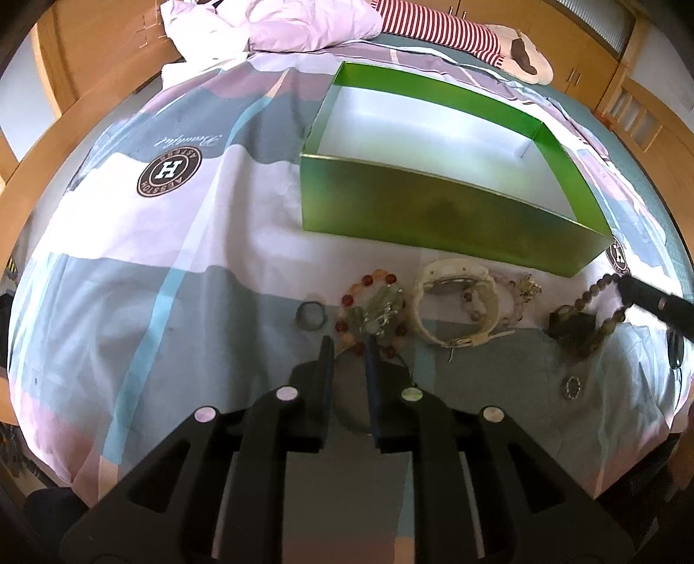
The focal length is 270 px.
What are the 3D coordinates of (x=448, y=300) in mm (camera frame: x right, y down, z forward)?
(74, 18, 185)

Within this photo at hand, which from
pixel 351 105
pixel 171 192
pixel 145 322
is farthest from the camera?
pixel 351 105

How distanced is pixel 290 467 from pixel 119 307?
0.172 meters

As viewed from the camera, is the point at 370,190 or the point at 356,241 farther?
the point at 356,241

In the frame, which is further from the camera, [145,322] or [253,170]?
[253,170]

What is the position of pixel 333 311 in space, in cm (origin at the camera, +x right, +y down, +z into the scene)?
(-0.9, 2.4, 17.4)

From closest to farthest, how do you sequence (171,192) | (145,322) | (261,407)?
(261,407), (145,322), (171,192)

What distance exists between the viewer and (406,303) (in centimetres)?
18.0

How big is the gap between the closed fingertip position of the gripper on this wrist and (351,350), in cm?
3.4

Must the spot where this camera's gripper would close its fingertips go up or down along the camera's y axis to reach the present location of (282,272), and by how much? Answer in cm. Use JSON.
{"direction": "up", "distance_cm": 3.7}

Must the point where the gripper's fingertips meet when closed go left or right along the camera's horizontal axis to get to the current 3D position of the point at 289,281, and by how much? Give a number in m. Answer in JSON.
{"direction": "left", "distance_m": 0.039}

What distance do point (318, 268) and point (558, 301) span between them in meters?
0.223

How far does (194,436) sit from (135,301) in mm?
160

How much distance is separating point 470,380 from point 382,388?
11.0 centimetres

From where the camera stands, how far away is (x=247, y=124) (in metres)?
0.246

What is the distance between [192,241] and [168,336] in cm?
7.9

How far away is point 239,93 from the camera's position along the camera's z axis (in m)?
0.307

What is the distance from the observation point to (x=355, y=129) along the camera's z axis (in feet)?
0.903

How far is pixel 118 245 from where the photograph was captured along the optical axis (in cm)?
17.7

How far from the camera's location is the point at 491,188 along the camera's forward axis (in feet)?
0.834

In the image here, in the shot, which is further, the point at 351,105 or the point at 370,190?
the point at 351,105

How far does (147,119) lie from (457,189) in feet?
1.301

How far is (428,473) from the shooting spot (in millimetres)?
47

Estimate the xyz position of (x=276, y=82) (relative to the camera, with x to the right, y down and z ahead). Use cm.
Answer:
(-11.4, -31.0, 33.5)

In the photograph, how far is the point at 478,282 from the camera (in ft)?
0.558

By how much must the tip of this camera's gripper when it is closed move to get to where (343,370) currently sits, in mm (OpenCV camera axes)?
(-2, 23, 26)

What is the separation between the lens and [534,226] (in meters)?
0.159
